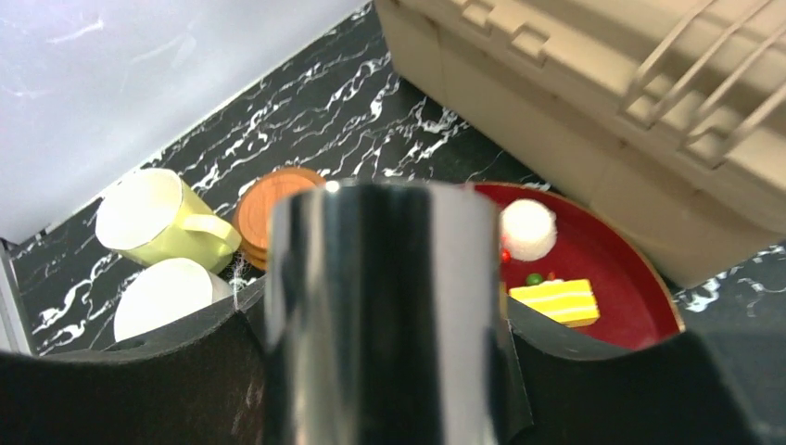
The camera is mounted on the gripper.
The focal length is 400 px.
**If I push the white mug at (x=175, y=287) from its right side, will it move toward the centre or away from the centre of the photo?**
Away from the centre.

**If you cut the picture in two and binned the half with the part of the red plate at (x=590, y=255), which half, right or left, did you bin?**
Right.

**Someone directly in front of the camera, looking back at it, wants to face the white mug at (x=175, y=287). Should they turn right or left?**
Right.

